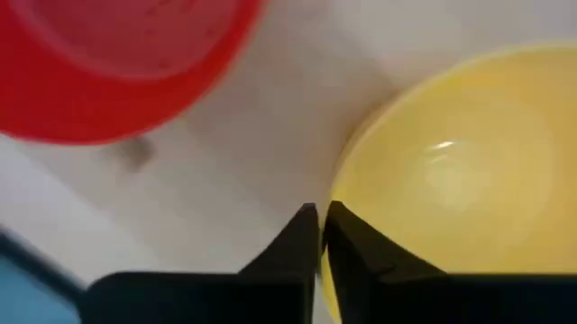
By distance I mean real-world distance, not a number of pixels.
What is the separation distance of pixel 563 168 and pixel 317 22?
124 mm

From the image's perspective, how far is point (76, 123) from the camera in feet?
0.303

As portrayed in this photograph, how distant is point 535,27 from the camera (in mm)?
115

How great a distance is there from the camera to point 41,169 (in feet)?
0.449

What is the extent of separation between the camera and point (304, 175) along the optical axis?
0.137m

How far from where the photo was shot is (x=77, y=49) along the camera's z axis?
0.116 m

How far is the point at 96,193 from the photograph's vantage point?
141mm

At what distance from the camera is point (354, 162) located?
0.127 m

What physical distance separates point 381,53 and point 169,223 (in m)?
0.126

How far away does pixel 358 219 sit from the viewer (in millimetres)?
90

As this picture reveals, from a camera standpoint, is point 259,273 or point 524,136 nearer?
point 259,273

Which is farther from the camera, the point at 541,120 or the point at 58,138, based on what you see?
the point at 541,120

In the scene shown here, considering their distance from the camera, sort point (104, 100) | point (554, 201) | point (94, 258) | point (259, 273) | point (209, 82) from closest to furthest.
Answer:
point (259, 273) < point (209, 82) < point (104, 100) < point (554, 201) < point (94, 258)

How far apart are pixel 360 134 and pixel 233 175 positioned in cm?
6.1

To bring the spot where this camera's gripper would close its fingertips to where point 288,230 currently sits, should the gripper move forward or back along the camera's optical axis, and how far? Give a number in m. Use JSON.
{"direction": "back", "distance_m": 0.028}

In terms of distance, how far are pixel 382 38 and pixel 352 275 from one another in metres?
0.092

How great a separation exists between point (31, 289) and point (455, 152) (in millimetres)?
232

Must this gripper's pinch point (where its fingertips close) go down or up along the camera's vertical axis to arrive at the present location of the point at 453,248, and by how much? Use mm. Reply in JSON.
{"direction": "down", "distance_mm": 24}

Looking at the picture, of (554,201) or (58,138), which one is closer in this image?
(58,138)

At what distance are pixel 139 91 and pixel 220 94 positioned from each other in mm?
31

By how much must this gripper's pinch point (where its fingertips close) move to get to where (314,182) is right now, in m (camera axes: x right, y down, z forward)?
(0.001, -0.010, 0.028)

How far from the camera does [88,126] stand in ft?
0.299

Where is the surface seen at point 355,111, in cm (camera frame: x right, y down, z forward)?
(2.8, -2.3, 12.6)

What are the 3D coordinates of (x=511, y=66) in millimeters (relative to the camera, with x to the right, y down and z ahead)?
(86, -38, 113)

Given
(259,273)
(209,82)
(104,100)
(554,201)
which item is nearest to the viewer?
(259,273)

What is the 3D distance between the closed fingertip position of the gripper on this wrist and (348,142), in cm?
3.8

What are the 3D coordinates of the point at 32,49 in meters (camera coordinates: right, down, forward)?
(-0.097, -0.043, 0.109)
